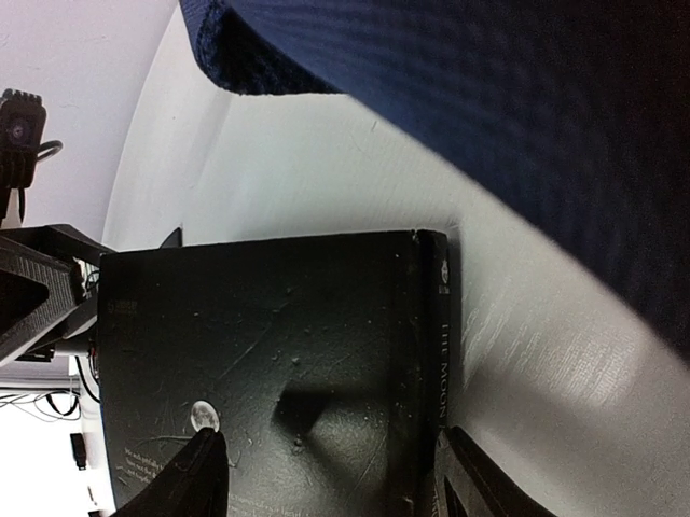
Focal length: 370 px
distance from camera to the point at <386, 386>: 9.6 cm
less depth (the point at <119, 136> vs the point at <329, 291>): the point at <329, 291>
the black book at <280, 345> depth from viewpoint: 11.1 cm
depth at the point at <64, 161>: 46.4 cm
